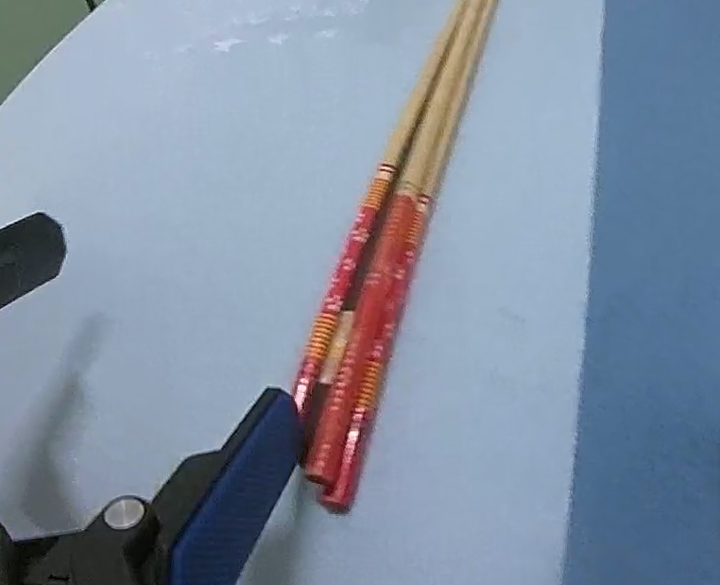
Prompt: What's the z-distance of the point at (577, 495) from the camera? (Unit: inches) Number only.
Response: 4.3

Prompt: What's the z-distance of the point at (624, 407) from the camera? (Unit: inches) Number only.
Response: 4.6

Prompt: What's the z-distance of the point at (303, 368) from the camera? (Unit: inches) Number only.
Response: 5.5

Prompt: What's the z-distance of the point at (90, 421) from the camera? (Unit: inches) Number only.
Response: 6.1

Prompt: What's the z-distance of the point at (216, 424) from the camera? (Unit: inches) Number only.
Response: 5.6

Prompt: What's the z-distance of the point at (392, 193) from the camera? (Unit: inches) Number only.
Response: 6.7

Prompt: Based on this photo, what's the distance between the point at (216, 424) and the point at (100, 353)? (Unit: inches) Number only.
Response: 2.1

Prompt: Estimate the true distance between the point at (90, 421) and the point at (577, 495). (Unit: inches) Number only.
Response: 5.2

